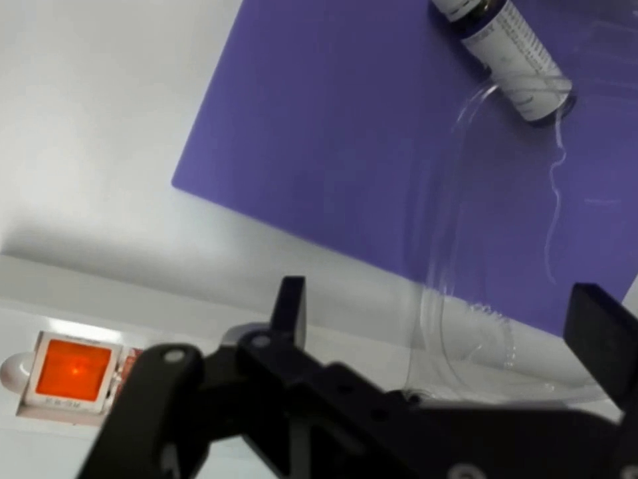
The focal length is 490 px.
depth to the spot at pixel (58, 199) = 19.5 centimeters
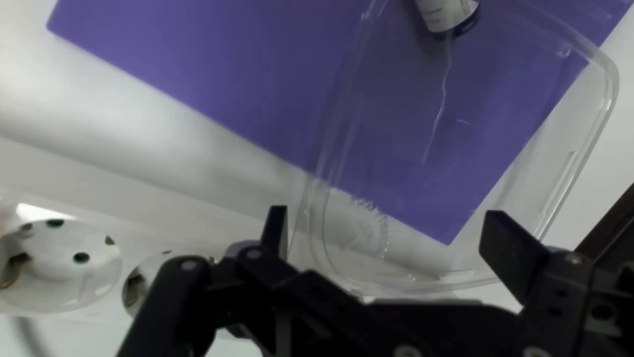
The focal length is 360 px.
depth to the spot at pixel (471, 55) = 20.9 centimeters
